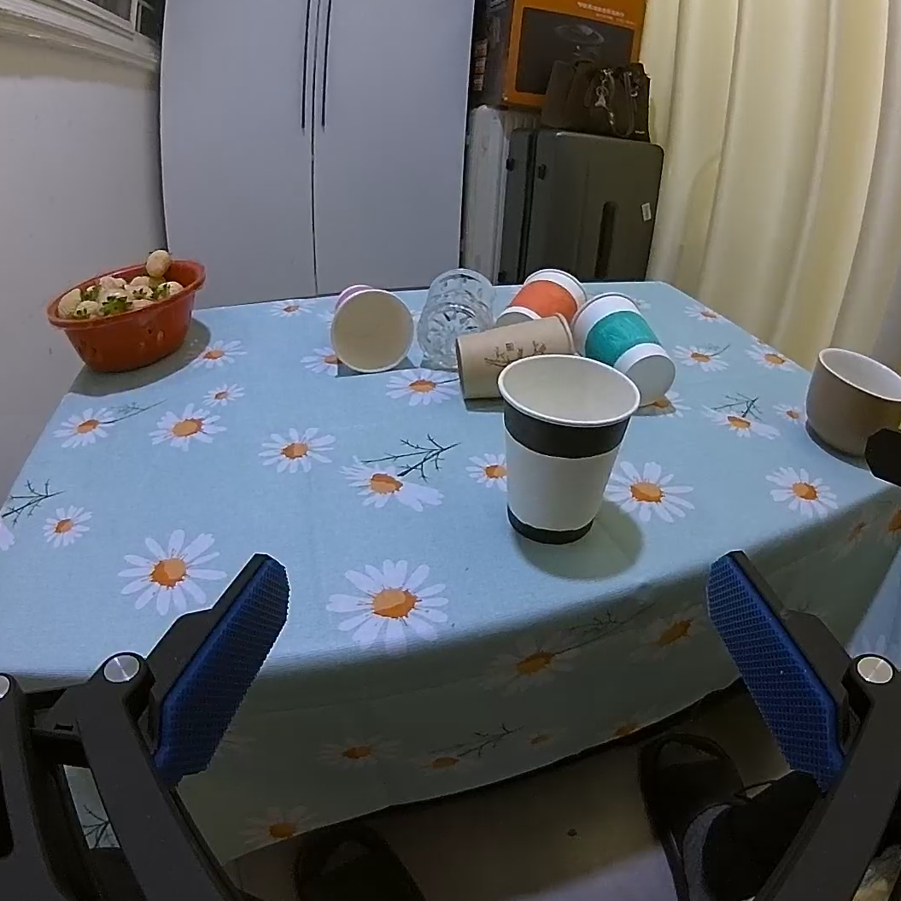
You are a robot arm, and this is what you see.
Operator: If you faced the camera, which of your ears, right or left, would be nearer to the beige mug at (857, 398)?
Robot: left
Operator: To push the beige mug toward the brown cup at (482, 355), should I put my hand on the left or right side of the beige mug, as seen from the camera?
Robot: right
Operator: Suppose scene points in front of the lens get negative z values. Which object's z is the maximum of the two, the brown cup at (482, 355) or the black-and-white cup at (552, 471)?
Robot: the black-and-white cup
Operator: Suppose the brown cup at (482, 355) and the black-and-white cup at (552, 471) traded spots. Would the brown cup at (482, 355) then be farther from the camera than the black-and-white cup at (552, 471)?
Robot: no
